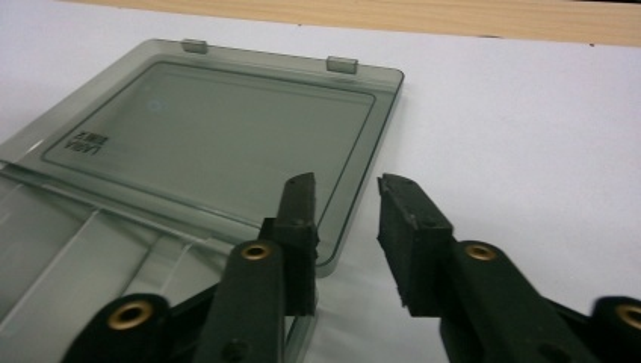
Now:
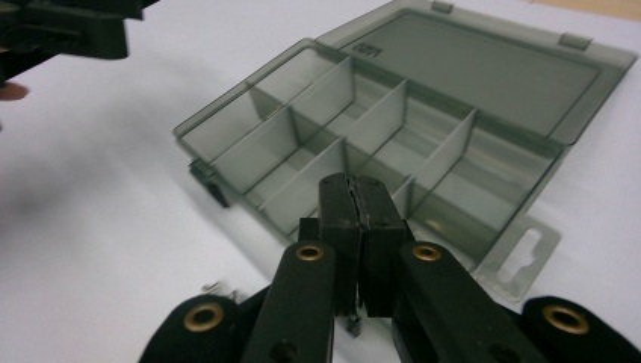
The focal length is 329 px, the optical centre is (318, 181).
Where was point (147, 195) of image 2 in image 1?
out of view
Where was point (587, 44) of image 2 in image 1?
[355, 67]
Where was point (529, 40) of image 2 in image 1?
[296, 74]
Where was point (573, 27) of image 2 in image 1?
[344, 46]
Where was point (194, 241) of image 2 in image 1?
out of view
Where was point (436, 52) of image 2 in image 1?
[190, 116]
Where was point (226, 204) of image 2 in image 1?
out of view
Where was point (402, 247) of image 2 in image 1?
on the gripper
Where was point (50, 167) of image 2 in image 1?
out of view
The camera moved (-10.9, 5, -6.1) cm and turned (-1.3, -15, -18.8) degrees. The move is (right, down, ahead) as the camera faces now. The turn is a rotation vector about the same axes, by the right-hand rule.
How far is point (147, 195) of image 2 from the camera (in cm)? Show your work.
Same point in image 1: out of view, so can't triangulate
Depth ≈ 24.6 cm
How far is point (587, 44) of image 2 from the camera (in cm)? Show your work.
Same point in image 1: (355, 67)
Lens distortion: small
With the camera's turn undone = (355, 67) rotated by (1.3, 15, 18.8) degrees = (487, 83)
Disparity in x = 487 - 587 = -100 px
Pixels from centre = 487 - 318 = 169 px
Depth = (focal length * move right - pixels from centre * move ahead) / disparity = (329 * (-10.9) - 169 * (-6.1)) / (-100) = (-3586.1 - (-1030.9)) / (-100) = -2555.2 / (-100) = 25.6 cm
